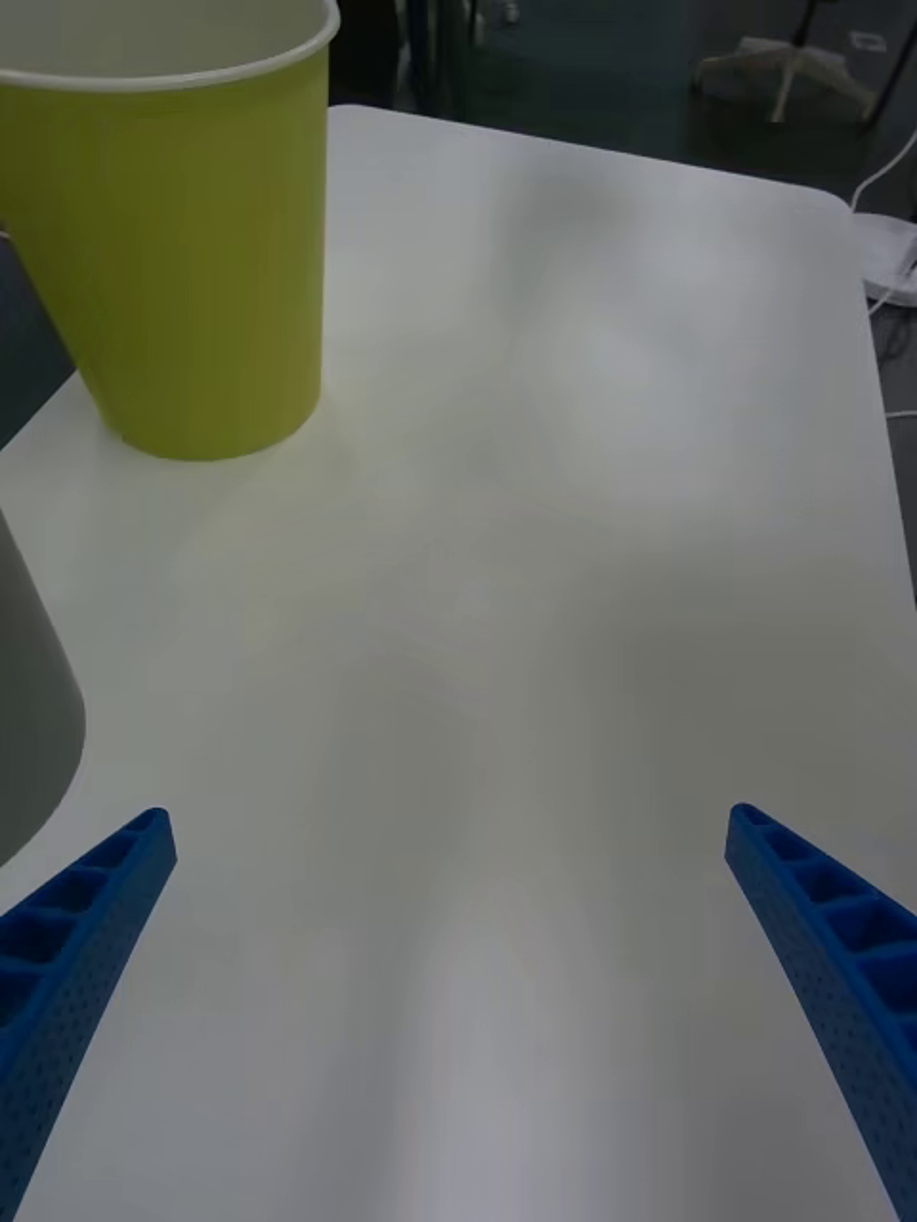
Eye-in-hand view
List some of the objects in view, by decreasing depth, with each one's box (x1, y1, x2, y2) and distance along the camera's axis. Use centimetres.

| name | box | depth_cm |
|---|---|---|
| office chair base | [693, 36, 875, 122] | 303.8 |
| green paper cup | [0, 0, 338, 460] | 33.9 |

